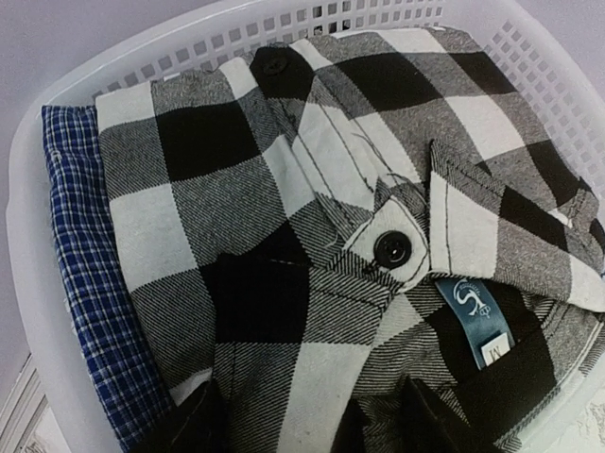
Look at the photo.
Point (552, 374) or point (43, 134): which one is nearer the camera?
point (552, 374)
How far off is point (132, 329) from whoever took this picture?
95 mm
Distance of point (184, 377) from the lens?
93 mm
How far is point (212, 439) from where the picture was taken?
73 mm
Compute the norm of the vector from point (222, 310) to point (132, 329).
35 mm
